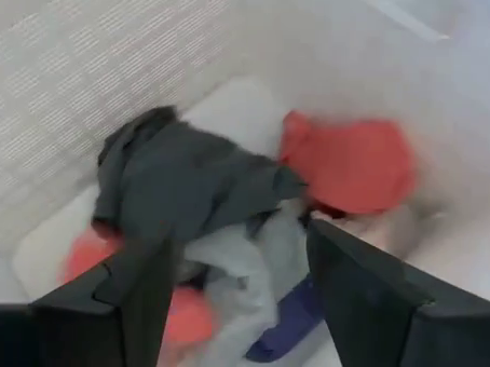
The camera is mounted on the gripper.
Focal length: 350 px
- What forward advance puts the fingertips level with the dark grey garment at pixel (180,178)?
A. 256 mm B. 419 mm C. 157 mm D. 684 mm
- C.
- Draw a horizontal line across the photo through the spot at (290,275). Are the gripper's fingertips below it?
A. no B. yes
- A.
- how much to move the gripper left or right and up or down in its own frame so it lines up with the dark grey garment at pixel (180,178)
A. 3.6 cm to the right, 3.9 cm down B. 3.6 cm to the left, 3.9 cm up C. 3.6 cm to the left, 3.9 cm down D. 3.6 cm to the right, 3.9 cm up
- C.
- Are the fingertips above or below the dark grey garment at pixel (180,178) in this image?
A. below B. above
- A.
